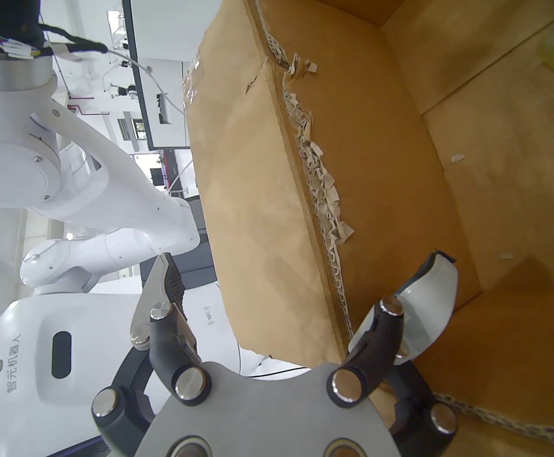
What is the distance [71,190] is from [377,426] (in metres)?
0.288

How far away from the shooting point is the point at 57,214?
0.204 meters

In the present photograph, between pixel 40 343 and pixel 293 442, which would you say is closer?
pixel 293 442

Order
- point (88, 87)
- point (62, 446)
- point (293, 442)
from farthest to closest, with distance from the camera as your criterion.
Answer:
point (88, 87)
point (62, 446)
point (293, 442)

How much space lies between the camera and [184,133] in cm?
81.4

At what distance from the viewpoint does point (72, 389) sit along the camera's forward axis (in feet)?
0.914

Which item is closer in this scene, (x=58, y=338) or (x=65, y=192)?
(x=65, y=192)

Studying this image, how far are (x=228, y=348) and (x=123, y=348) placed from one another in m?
0.170

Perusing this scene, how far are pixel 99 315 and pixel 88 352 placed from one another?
0.063 metres

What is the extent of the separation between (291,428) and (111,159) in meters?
0.283

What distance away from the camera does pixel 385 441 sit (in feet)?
0.185

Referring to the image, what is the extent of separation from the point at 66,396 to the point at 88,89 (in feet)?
18.333

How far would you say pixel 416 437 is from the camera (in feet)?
0.210

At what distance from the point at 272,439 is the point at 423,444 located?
5.0 cm

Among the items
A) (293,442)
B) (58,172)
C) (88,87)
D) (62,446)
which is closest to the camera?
(293,442)

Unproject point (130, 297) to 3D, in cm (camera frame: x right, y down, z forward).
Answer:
(-28.7, 13.1, 42.4)

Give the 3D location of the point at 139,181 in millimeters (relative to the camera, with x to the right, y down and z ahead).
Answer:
(-177, -68, 275)

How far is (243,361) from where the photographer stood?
1.312 feet

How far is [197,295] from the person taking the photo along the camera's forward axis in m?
0.441

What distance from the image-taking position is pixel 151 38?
520 millimetres

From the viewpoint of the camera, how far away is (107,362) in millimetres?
316

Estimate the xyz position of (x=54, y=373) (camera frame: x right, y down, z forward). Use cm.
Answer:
(-31.0, 19.9, 28.0)

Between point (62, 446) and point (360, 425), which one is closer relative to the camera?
point (360, 425)
